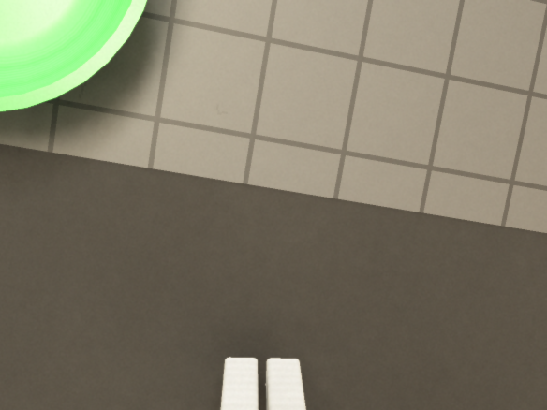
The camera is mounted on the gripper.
Give me the fingertip distance to the spot at [22, 209]. Use inches. 3.1 in
gripper has to go left to reach the spot at [153, 277]? Yes
how much further forward from fingertips to the spot at [153, 277]
Use inches. 0.5 in
gripper cam: up or down to line up with the spot at [153, 277]? Up
